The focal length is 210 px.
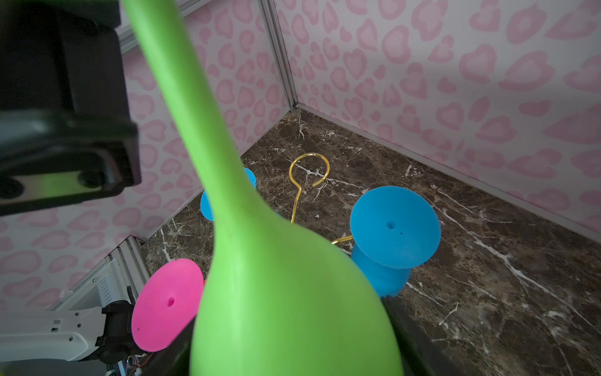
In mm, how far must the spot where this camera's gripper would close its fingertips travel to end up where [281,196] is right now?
527

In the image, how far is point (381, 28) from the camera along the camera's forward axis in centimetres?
46.3

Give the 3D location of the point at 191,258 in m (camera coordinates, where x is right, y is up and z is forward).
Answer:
(-0.295, -0.179, 0.579)

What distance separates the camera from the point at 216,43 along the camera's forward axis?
59.8cm

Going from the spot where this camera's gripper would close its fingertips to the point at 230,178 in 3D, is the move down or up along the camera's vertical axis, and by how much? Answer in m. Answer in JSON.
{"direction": "up", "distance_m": 0.053}

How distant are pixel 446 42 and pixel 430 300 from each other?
0.462 meters

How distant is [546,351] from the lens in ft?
1.109

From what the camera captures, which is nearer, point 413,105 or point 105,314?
point 105,314

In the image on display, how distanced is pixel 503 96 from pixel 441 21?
17.2 centimetres

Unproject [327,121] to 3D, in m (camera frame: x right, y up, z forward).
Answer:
(0.101, 0.224, 0.744)

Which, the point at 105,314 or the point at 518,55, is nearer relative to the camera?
the point at 518,55

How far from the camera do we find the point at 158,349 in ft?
0.232

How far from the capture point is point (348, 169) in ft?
2.019

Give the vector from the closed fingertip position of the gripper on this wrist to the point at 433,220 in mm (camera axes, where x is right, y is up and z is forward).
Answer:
(121, 24, 93)

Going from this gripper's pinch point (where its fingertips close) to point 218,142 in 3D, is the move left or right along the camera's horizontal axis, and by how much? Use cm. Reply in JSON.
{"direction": "left", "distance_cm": 1.6}

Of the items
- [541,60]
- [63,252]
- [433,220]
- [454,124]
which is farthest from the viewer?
[63,252]

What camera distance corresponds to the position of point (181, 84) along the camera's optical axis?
3.9 cm

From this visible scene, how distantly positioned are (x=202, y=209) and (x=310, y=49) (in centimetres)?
59.5

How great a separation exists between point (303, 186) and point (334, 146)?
166mm

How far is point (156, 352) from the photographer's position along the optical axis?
0.228ft

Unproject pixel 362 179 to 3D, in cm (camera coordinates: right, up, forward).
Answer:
(17.7, 2.6, 58.8)

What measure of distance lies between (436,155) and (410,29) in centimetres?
30.0

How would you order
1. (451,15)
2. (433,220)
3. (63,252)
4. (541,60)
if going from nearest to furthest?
(433,220) → (541,60) → (451,15) → (63,252)

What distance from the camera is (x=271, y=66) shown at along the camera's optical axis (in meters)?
0.749

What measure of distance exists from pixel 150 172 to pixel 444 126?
815mm

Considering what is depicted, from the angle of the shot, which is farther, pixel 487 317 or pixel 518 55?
pixel 487 317

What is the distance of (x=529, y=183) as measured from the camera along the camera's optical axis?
45.1 cm
